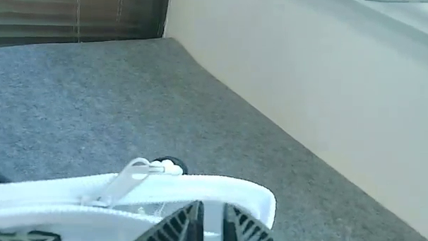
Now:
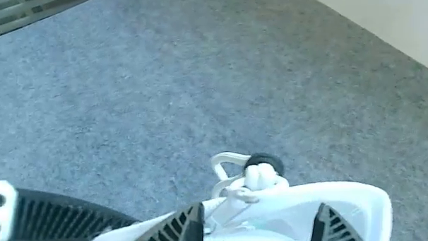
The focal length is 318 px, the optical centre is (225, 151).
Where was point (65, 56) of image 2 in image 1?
out of view
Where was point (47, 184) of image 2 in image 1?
out of view
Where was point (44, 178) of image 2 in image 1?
out of view
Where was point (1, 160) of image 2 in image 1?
out of view
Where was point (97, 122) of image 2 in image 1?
out of view
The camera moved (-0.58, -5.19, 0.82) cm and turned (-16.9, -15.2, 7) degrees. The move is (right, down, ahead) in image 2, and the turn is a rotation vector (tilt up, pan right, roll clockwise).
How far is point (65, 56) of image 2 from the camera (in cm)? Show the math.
Match in image 1: out of view, so can't triangulate
Depth ≈ 48.7 cm
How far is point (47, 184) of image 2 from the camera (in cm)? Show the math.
Match in image 1: out of view, so can't triangulate
Depth ≈ 37.0 cm
